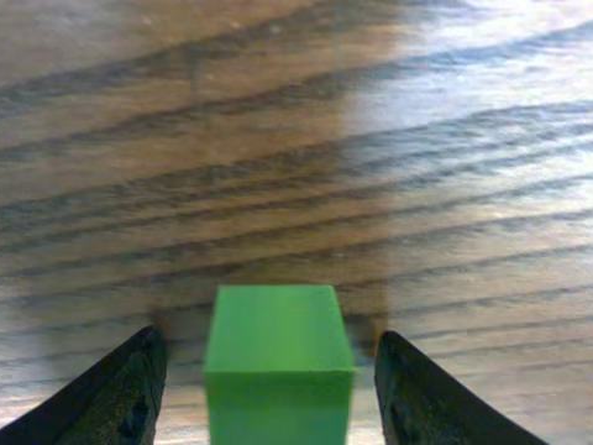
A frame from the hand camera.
**Question:** What's the depth to the green cube seen at (x=279, y=362) (centimetres)?
**Answer:** around 6.9 cm

**Question:** What's the depth to the surface at (x=386, y=52) (centimetres)?
**Answer:** around 7.4 cm

**Question:** What's the depth to the surface at (x=447, y=97) (centimetres)?
**Answer:** around 7.8 cm

**Question:** What's the depth to the surface at (x=77, y=362) (centimetres)?
**Answer:** around 9.5 cm

**Question:** What's the depth to the surface at (x=38, y=108) (centimetres)?
**Answer:** around 7.2 cm

